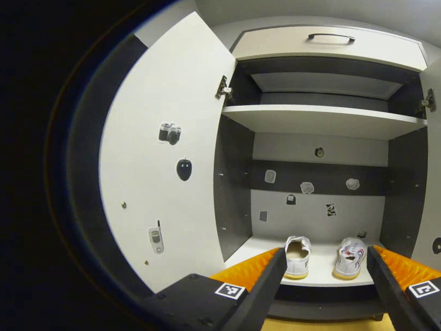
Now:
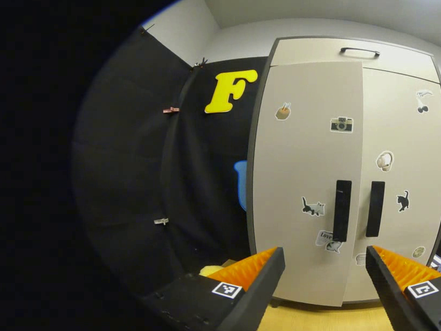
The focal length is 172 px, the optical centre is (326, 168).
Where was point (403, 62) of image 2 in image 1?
[385, 48]
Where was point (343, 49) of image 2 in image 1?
[311, 35]
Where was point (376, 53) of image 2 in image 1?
[351, 38]
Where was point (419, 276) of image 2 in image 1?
on the gripper
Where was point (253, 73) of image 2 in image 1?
hidden
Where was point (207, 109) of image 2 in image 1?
hidden
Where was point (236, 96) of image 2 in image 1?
hidden
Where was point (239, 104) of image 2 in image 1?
hidden
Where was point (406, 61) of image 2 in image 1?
[389, 47]
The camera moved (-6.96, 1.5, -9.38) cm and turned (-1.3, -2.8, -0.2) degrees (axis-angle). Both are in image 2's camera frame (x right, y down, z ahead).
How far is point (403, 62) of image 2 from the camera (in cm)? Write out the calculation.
Same point in image 1: (385, 48)
Lens distortion: too large to triangulate
Depth: about 40.5 cm
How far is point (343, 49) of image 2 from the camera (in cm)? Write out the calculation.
Same point in image 1: (311, 35)
Lens distortion: too large to triangulate
Depth: about 40.0 cm
